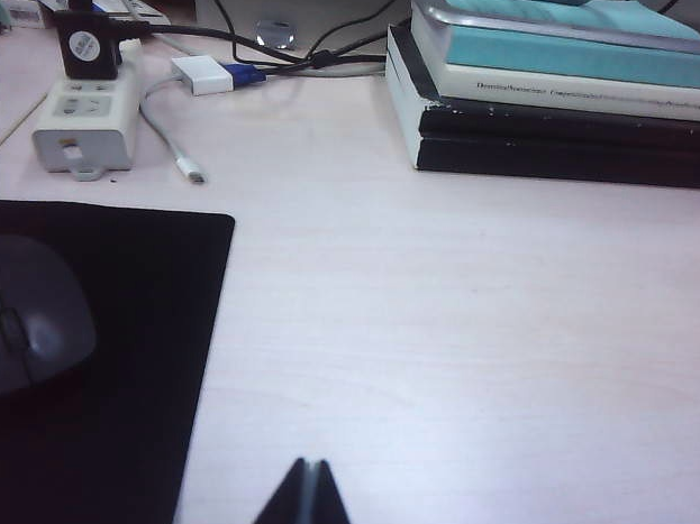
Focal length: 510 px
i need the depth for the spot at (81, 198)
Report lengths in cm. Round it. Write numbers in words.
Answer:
Thirty-four centimetres
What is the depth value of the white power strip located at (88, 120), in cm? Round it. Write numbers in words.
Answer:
Thirty-five centimetres
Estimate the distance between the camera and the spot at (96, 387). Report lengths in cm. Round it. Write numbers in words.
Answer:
Twenty-three centimetres
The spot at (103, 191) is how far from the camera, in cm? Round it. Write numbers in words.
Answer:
Thirty-five centimetres
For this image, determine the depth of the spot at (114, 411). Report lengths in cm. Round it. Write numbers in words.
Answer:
Twenty-two centimetres
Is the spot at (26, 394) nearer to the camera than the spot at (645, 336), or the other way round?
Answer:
The spot at (26, 394)
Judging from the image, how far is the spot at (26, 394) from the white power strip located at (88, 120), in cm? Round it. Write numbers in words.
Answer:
Twenty centimetres
